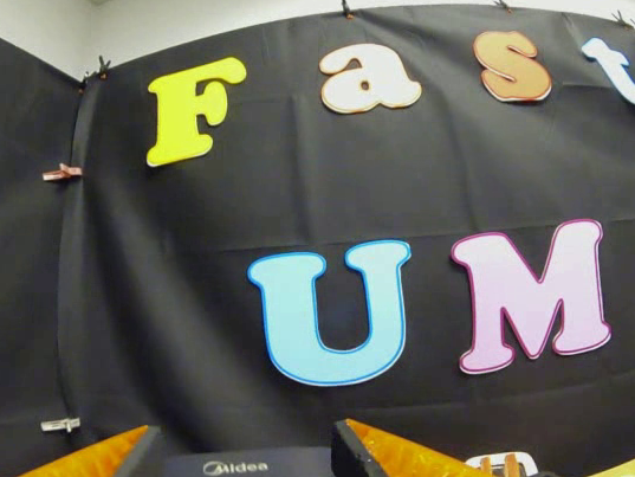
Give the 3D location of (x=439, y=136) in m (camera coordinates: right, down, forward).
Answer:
(0.281, -0.257, 0.797)

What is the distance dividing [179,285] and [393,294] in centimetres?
47.4

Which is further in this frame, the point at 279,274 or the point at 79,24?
the point at 79,24

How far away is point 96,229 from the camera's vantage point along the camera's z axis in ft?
2.916

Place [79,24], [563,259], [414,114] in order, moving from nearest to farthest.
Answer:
[563,259]
[414,114]
[79,24]

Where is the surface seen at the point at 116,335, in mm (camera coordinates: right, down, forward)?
(-481, 269, 795)

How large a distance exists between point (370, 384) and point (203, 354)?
35.9cm

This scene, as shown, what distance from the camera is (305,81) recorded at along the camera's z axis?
35.74 inches

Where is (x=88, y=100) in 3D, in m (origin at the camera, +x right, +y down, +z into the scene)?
(-0.737, -0.545, 1.016)

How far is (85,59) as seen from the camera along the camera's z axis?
45.82 inches

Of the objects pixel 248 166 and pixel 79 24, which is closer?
pixel 248 166

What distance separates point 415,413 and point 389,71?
2.852ft

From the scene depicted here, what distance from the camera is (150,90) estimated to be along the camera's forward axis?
0.997 meters

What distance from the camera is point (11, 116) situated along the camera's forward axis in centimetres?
71.6

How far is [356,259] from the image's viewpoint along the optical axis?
2.520 feet

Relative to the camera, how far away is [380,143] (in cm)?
82.3

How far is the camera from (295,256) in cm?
79.4

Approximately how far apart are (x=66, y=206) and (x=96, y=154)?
0.207 meters

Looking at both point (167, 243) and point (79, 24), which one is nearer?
point (167, 243)

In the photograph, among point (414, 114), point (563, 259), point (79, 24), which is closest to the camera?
point (563, 259)

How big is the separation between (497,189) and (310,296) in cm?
47.3

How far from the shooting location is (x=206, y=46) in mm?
991

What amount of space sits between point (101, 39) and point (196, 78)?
0.722m
